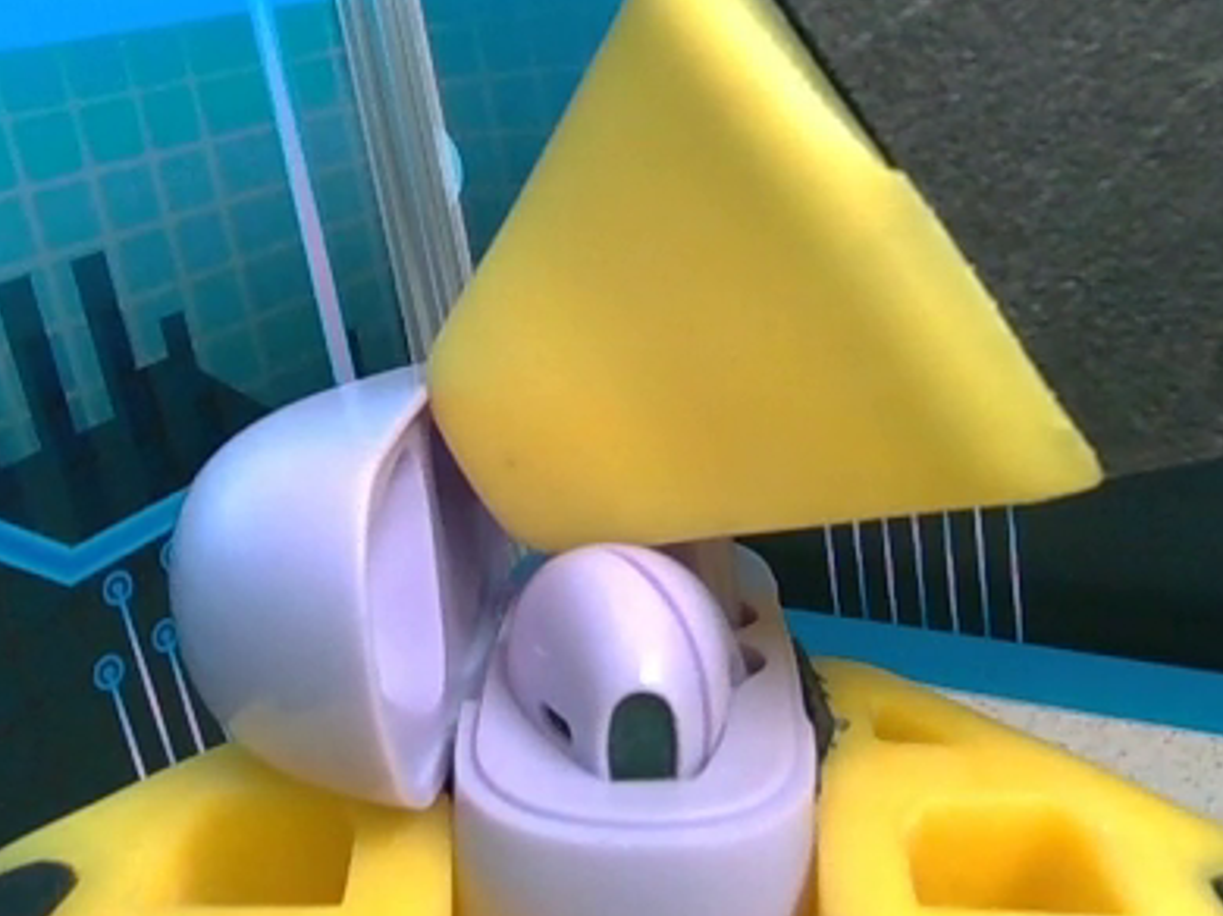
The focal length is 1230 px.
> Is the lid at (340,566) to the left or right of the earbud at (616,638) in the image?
left
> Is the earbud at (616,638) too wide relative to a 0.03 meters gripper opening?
no
